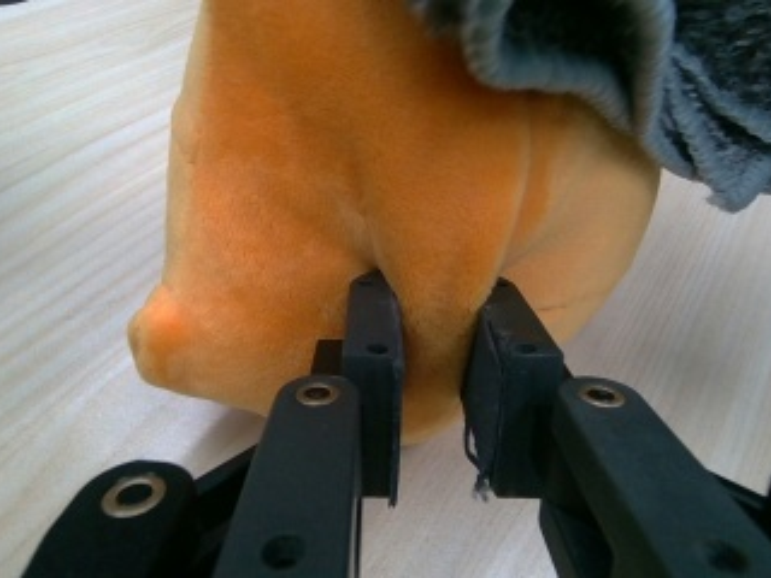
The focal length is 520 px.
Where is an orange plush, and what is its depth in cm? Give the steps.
Location: (360, 164)
Edges: (168, 174), (627, 266)
Apparent size = √((627 − 168)² + (266 − 174)²) = 468 px
True size ≈ 10.3 cm
Distance = focal length × true size ÷ apparent size = 520 × 10.3 ÷ 468 = 11.4 cm
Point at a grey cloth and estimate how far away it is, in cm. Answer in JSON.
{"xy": [743, 83], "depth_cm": 10.6}
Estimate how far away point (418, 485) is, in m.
0.145
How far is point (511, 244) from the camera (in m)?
0.096
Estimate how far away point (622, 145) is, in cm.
9.8
